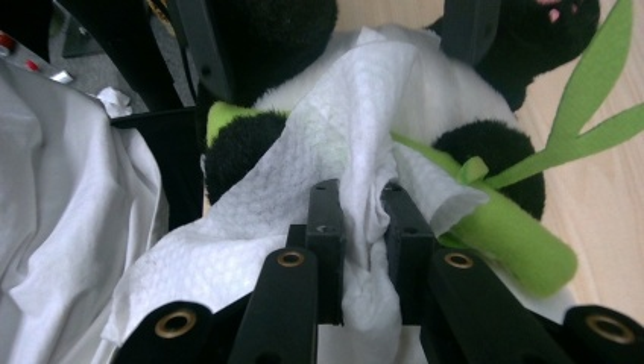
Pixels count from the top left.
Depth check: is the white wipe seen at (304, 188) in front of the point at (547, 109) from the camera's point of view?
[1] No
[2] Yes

[2] Yes

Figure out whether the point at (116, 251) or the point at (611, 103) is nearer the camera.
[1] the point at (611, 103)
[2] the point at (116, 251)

[1] the point at (611, 103)

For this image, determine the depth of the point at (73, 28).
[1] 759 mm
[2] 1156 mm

[2] 1156 mm

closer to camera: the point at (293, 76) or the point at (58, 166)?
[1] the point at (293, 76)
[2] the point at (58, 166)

[1] the point at (293, 76)

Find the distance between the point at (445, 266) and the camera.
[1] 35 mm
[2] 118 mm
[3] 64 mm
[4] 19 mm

[3] 64 mm

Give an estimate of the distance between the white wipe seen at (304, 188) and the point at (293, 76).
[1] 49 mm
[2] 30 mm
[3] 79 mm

[1] 49 mm

